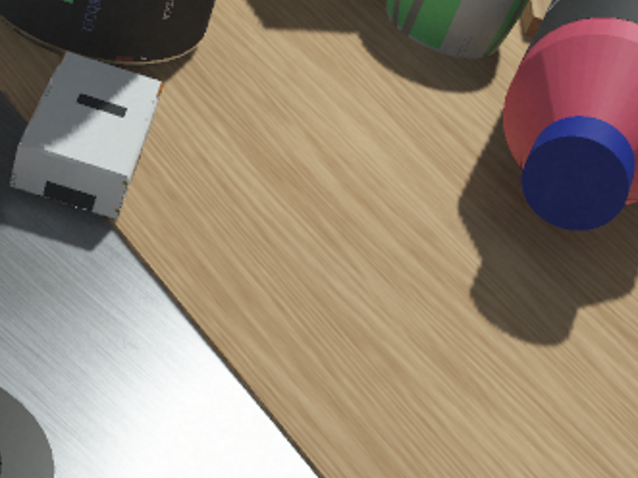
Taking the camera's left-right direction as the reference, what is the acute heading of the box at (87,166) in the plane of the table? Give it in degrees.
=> 84 deg.
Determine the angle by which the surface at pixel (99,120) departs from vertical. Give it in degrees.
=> 90 deg.
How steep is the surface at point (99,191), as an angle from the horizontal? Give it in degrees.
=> 90 deg.
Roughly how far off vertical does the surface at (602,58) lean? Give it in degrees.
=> 54 deg.
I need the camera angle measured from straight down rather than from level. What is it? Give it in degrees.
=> 55 deg.
